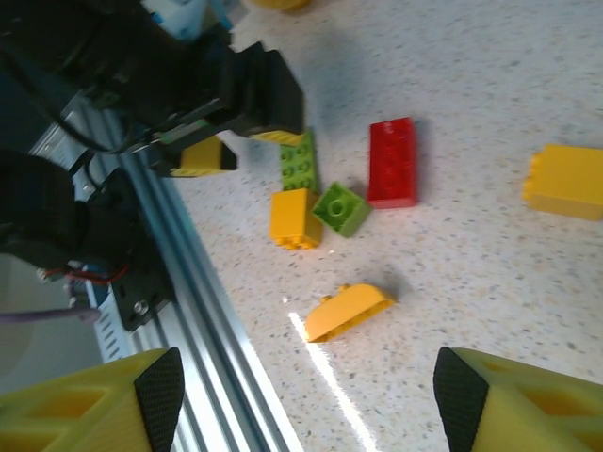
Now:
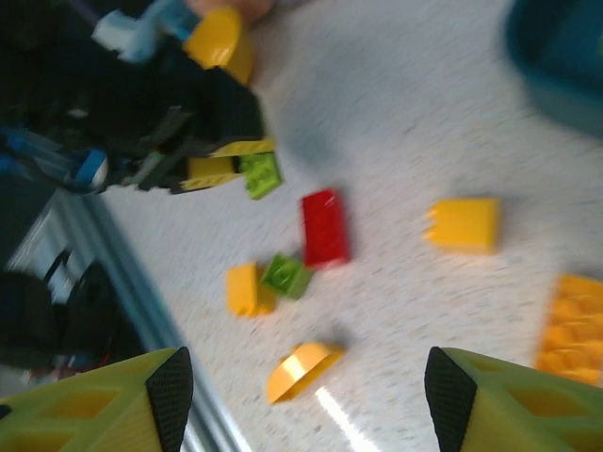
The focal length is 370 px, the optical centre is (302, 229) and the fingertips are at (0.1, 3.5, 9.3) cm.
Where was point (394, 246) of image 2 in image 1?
[473, 194]
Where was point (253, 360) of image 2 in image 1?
[288, 294]
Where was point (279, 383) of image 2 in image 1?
[318, 324]
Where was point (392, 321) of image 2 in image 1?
[456, 276]
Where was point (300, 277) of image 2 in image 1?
[356, 213]
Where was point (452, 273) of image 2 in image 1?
[541, 233]
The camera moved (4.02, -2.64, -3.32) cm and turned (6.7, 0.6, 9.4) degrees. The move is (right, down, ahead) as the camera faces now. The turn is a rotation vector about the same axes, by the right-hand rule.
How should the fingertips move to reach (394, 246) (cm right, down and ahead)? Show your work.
In image 1: (473, 194)
Lens distortion: small
Without the rotation = (473, 194) rotated by (-6.7, -0.6, -9.4) degrees = (463, 210)
Shift in x = 463 − 394 = 69 px
Pixels from centre = 463 − 302 = 161 px
Depth = (focal length × move right − pixels from centre × move ahead) ÷ shift = (370 × 4.02 − 161 × (-3.32)) ÷ 69 = (1487.4 − (-534.52)) ÷ 69 = 2021.92 ÷ 69 = 29.3 cm
Right of the camera = (x − centre x) × depth ÷ focal length = (394 − 302) × 29.3 ÷ 370 = 7.3 cm
Down from the camera = (y − centre y) × depth ÷ focal length = (246 − 229) × 29.3 ÷ 370 = 1.3 cm
From the fingertips = (right, down, depth) − fingertips = (7.3, 1.3, 29.3) − (0.1, 3.5, 9.3) = (7.2, -2.2, 20.0) cm
Would closing now pinch that exact spot? no
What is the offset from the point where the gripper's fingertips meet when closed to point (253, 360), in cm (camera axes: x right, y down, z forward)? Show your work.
In image 1: (288, 294)
Lens distortion: small
Without the rotation = (288, 294) rotated by (-6.7, -0.6, -9.4) degrees = (298, 341)
Shift in x = 298 − 253 = 45 px
Pixels from centre = 298 − 302 = -4 px
Depth = (focal length × move right − pixels from centre × move ahead) ÷ shift = (370 × 4.02 − (-4) × (-3.32)) ÷ 45 = (1487.4 − 13.28) ÷ 45 = 1474.12 ÷ 45 = 32.8 cm
Right of the camera = (x − centre x) × depth ÷ focal length = (253 − 302) × 32.8 ÷ 370 = -4.3 cm
Down from the camera = (y − centre y) × depth ÷ focal length = (360 − 229) × 32.8 ÷ 370 = 11.6 cm
From the fingertips = (right, down, depth) − fingertips = (-4.3, 11.6, 32.8) − (0.1, 3.5, 9.3) = (-4.4, 8.1, 23.5) cm
Would closing now pinch that exact spot? no
